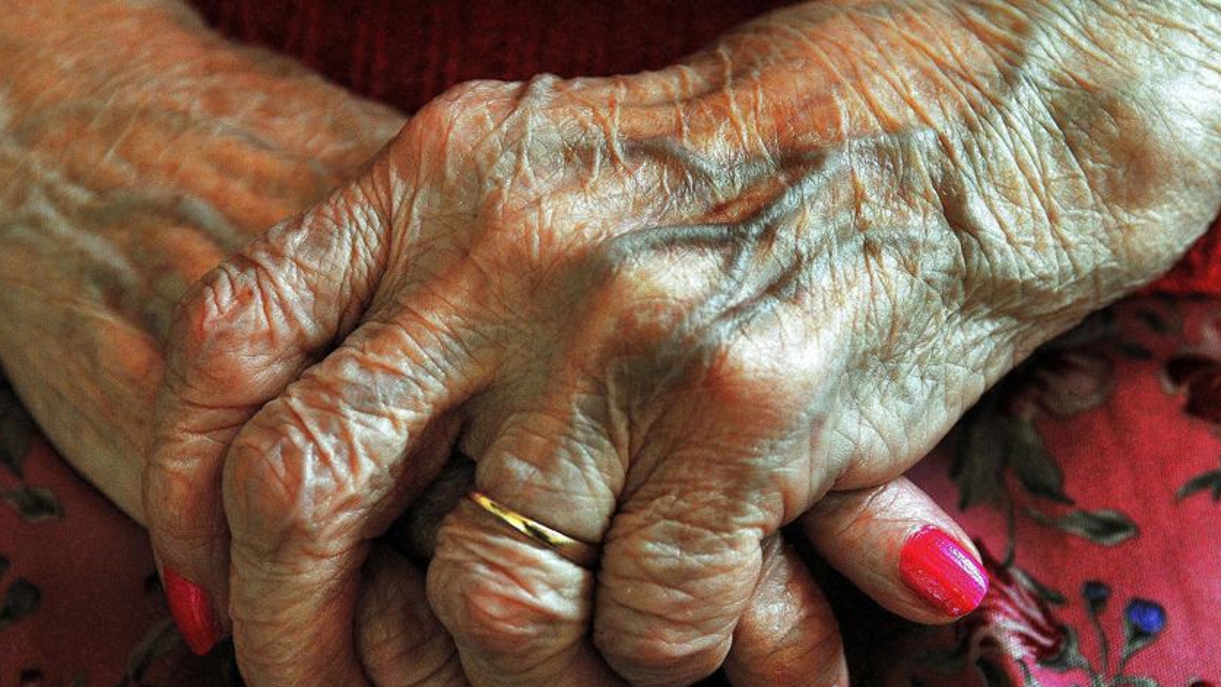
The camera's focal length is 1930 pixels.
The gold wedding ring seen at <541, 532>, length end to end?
1.9 cm.
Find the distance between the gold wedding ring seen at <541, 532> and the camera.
24.6 cm.
